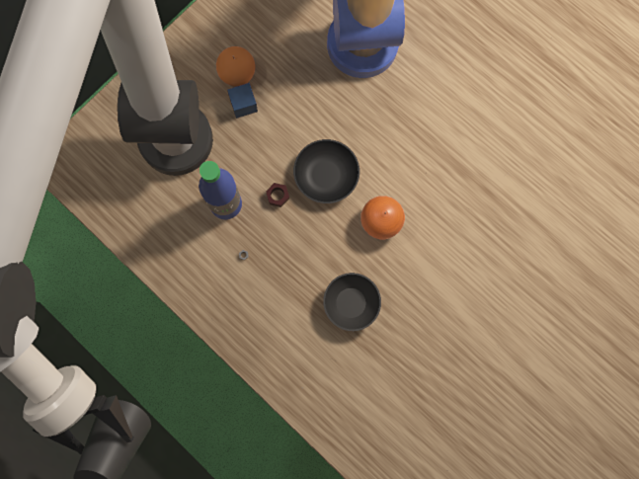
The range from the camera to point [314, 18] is 130 cm.
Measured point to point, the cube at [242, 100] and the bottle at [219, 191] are 24 cm apart.
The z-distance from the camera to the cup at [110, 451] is 81 cm.
